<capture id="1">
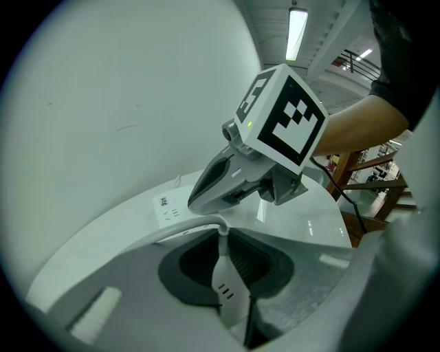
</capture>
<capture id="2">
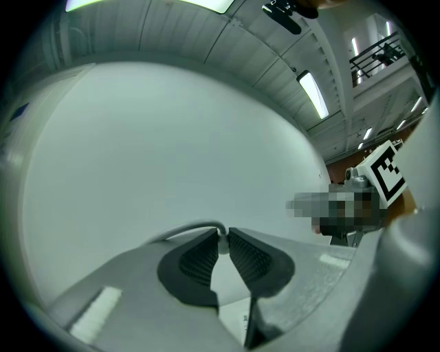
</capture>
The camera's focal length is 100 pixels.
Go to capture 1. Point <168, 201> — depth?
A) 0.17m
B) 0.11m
A
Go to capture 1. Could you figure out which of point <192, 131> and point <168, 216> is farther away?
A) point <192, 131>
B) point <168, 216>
A
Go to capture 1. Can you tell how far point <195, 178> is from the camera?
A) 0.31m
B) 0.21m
A
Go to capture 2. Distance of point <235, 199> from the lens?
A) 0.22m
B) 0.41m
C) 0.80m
B
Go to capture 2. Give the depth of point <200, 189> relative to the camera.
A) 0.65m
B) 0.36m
B
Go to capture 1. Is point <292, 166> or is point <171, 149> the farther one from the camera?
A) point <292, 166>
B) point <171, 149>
B
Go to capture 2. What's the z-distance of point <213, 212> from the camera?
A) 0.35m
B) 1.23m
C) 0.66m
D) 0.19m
A
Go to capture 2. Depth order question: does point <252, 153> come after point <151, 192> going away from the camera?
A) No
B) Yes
B
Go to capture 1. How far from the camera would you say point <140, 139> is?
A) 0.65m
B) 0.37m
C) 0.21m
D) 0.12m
C
